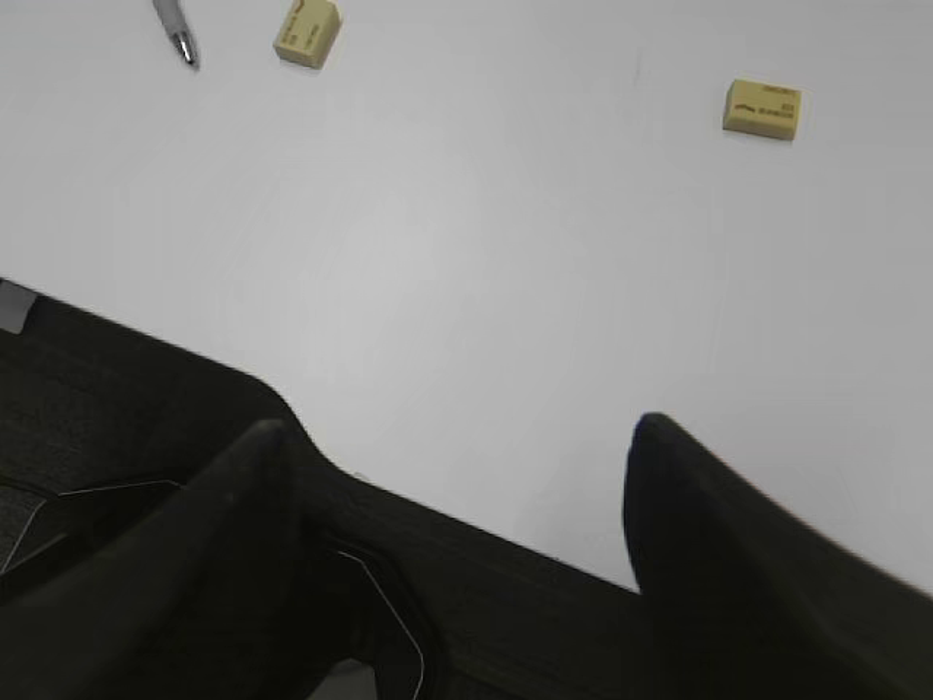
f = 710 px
Input: Was the camera aimed too far left to have the eraser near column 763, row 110 centred? Return JSON.
Output: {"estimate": "yes"}
Input: Viewing the camera frame correctly, on which side of the gripper is the eraser, right or left? Return JSON.
Output: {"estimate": "right"}
